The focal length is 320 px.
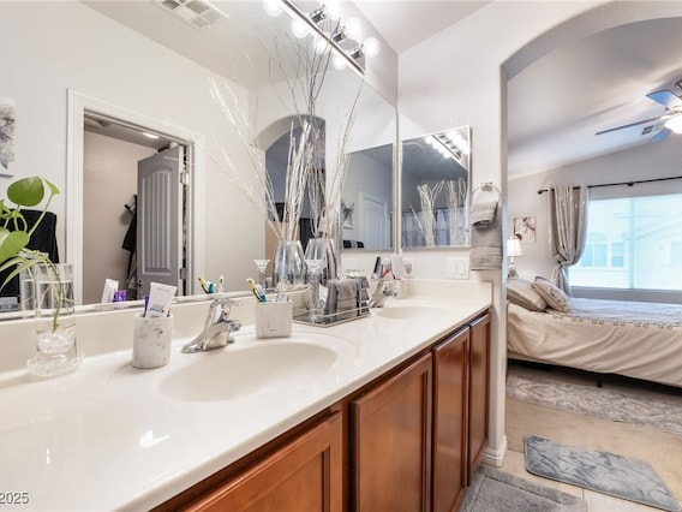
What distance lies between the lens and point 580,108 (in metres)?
3.13

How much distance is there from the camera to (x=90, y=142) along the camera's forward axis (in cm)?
81

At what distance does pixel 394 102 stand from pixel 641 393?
9.76 ft

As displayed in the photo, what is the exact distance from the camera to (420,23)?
188cm

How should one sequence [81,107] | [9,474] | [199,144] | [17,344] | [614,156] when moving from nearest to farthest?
[9,474] < [17,344] < [81,107] < [199,144] < [614,156]

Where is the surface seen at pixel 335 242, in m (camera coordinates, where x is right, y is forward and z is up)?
(-0.03, 1.76, 0.07)

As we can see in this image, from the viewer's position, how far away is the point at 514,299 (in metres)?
3.05

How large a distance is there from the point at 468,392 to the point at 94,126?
5.08 feet

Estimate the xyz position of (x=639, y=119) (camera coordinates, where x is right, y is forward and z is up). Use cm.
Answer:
(339, 364, 155)

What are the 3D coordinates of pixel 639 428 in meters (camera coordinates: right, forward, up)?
(1.93, 2.07, -1.11)

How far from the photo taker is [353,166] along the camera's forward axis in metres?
1.88

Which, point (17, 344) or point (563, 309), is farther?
point (563, 309)

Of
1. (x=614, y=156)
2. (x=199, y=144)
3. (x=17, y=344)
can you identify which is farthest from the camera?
(x=614, y=156)

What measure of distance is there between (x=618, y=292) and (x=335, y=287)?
5.33 m

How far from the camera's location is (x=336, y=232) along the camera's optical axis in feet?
5.84

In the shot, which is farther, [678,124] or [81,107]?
[678,124]

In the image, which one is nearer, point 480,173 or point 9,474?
point 9,474

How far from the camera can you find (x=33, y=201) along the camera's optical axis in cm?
71

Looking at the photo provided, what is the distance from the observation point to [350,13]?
1737mm

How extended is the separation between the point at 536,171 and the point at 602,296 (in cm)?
215

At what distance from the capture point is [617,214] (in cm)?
473

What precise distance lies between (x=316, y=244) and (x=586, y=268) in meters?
5.28

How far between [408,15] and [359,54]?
41cm
